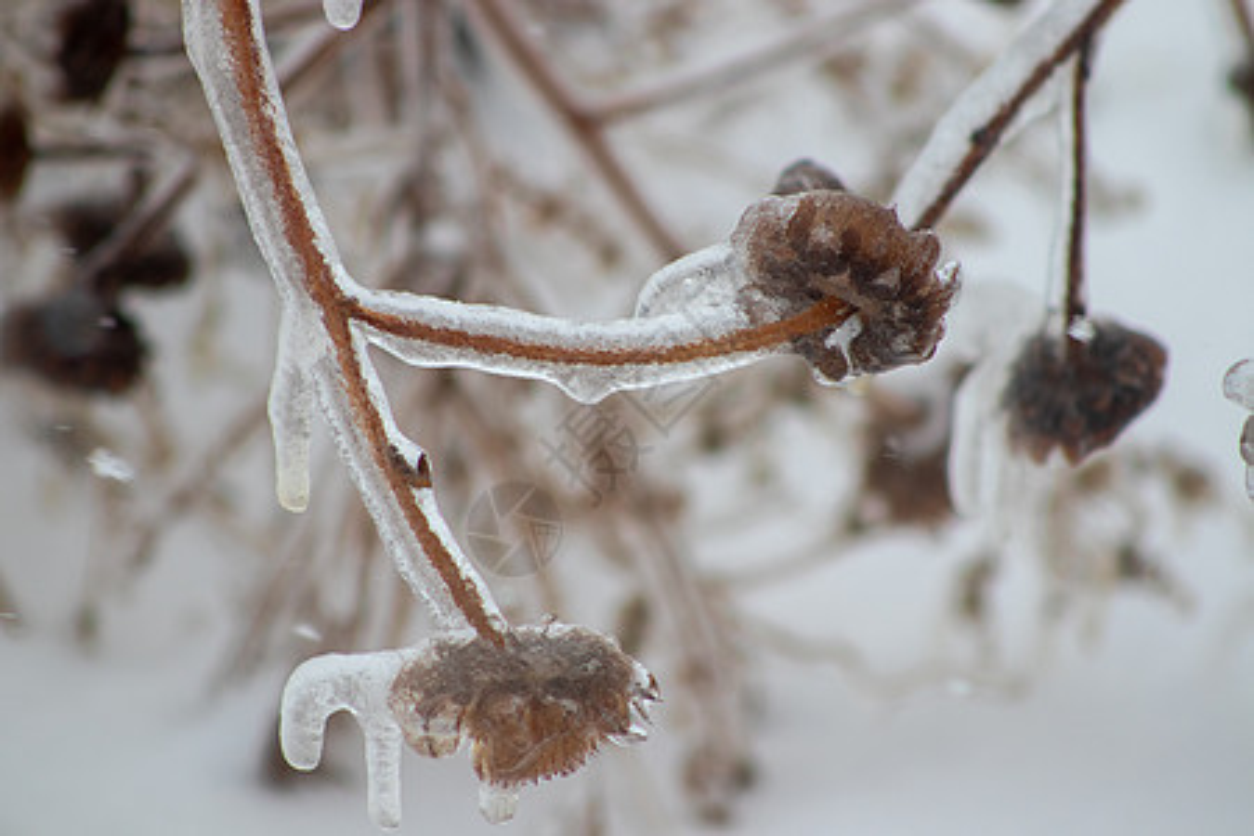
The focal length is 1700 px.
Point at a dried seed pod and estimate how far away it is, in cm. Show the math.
Location: (522, 700)
Edges: (391, 709), (656, 695)
Size in the image = sqrt((656 - 391)^2 + (709 - 695)^2) = 265 px
Actual size: about 1.5 cm
Depth = focal length * actual size / size in the image = 1700 * 1.5 / 265 = 9.6 cm
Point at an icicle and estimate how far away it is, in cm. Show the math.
Location: (985, 385)
Edges: (968, 514), (999, 285)
Size in the image = sqrt((999 - 968)^2 + (514 - 285)^2) = 231 px
Actual size: about 1.8 cm
Depth = focal length * actual size / size in the image = 1700 * 1.8 / 231 = 13.2 cm
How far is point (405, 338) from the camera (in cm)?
9.7
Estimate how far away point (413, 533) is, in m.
0.096
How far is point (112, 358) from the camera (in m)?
0.161
